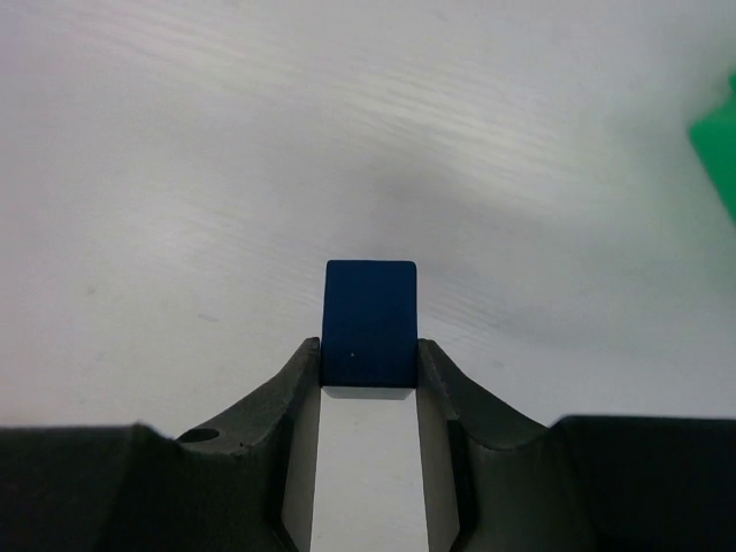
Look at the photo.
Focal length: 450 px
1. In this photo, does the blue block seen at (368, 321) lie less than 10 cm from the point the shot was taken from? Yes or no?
no
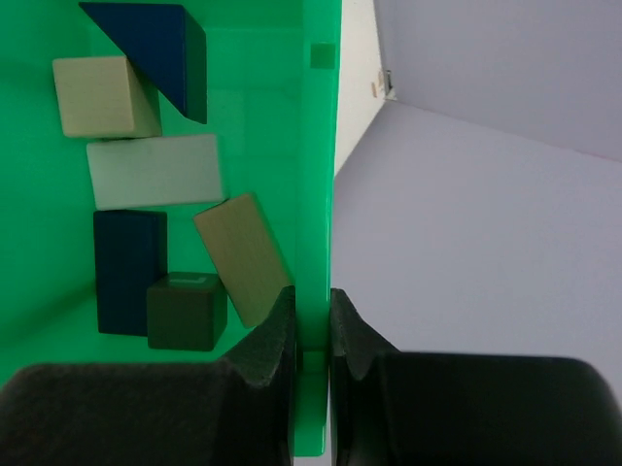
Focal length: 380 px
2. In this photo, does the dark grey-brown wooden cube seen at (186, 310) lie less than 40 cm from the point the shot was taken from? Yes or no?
yes
